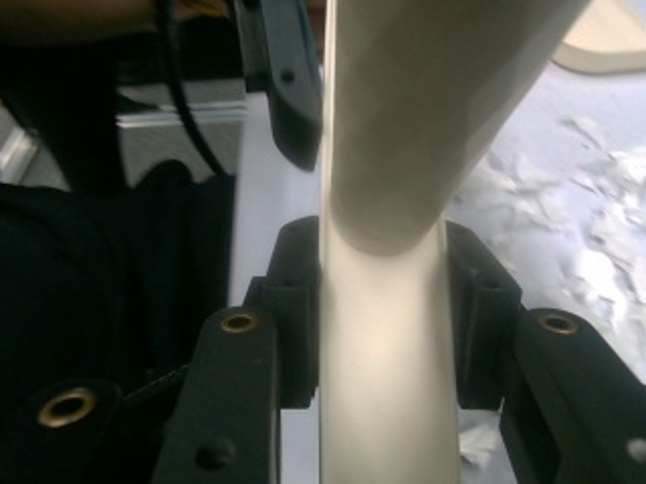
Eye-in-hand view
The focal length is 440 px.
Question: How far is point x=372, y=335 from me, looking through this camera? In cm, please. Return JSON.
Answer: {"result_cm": 8.5}

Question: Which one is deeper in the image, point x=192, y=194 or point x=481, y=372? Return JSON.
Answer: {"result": "point x=192, y=194"}

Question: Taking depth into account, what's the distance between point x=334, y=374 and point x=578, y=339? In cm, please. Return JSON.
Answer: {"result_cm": 4.2}

